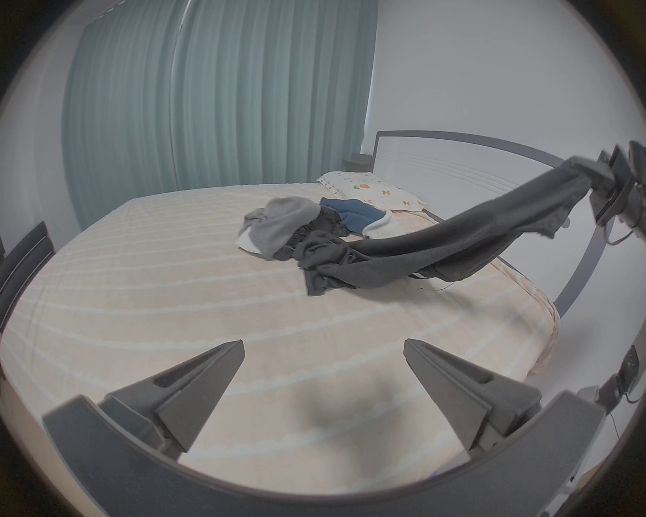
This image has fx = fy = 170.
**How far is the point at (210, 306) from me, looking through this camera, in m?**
About 0.281 m.

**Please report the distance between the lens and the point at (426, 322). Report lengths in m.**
About 0.289 m.

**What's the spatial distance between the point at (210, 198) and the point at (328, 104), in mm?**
About 1270 mm.

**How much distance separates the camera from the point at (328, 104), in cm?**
About 121.4 cm.

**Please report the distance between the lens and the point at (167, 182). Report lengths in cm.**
About 115.6 cm.

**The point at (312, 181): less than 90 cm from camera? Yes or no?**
No.

